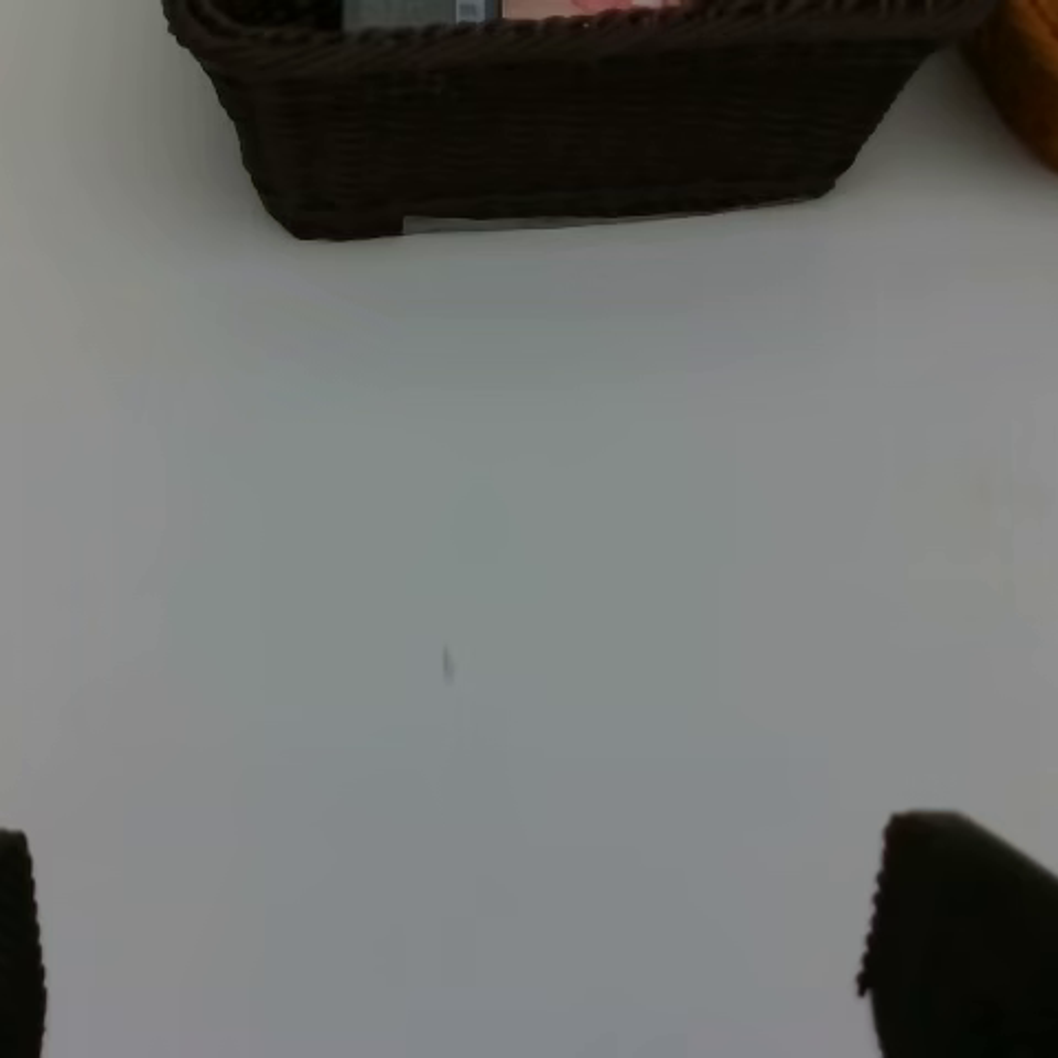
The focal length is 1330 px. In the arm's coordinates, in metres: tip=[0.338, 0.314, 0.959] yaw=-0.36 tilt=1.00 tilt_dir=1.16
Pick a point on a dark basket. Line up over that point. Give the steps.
Dark basket: at (560, 135)
Going straight down, the gripper lands: below the image
Offset right in the image ≈ 0.070 m
Offset up in the image ≈ 0.354 m
Image right, in the arm's axes = (cos(yaw), sin(yaw)) = (cos(-0.36), sin(-0.36)) = (0.936, -0.352)
Image up, in the arm's axes = (-sin(yaw), cos(yaw)) = (0.352, 0.936)
Move = offset right × image right + offset up × image up = 0.070 × (0.936, -0.352) + 0.354 × (0.352, 0.936) = (0.190, 0.307) m
New position = tip + move = (0.338, 0.314) + (0.190, 0.307) = (0.528, 0.621) m
Length of the move = √(0.190² + 0.307²) = 0.361 m
Lined up to begin with (within 0.02 m)? 0.361 ≥ 0.02, so no
